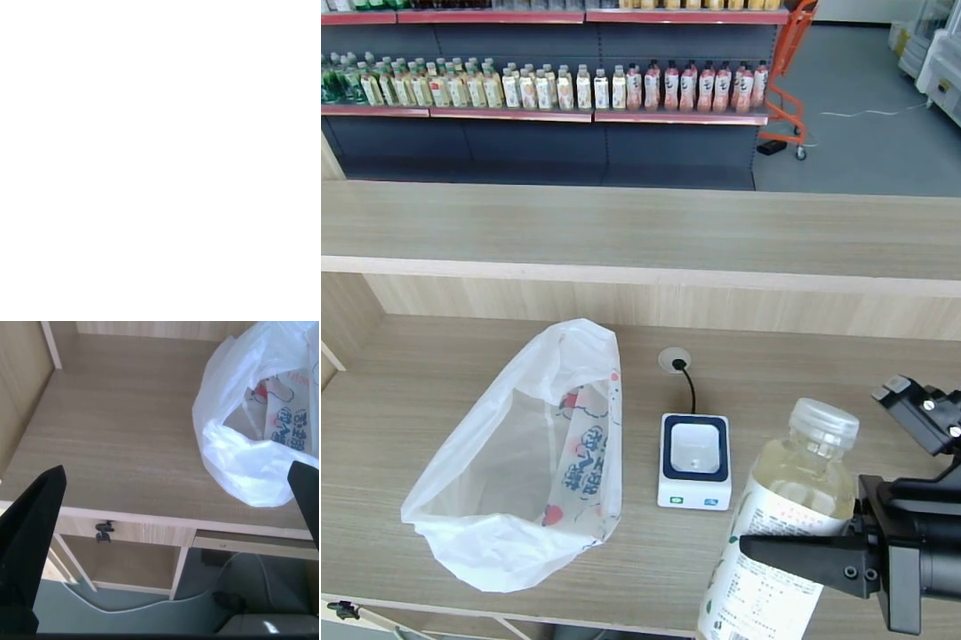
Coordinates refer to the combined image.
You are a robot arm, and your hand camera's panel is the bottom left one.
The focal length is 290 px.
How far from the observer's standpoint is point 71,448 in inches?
19.48

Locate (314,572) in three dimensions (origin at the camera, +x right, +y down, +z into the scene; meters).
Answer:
(0.546, 0.326, 1.058)

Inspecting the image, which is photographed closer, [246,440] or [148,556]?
[246,440]

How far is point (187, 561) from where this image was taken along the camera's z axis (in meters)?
1.117

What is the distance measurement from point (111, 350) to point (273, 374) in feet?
1.152

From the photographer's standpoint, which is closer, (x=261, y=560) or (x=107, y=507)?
(x=107, y=507)

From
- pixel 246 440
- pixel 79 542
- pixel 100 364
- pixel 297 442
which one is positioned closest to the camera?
pixel 246 440

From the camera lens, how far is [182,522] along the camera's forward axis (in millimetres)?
435

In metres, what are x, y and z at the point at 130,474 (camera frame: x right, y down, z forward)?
(-0.047, -0.008, 0.470)

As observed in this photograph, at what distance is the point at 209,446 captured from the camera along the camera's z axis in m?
0.376

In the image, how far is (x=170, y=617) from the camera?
1006 millimetres

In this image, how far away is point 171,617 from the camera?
1.006m

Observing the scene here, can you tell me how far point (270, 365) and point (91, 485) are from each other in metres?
0.397

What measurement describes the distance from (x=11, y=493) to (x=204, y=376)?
1.342 ft

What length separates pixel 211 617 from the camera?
1.010 metres

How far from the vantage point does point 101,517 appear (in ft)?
1.453

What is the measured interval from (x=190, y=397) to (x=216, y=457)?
24.5 cm
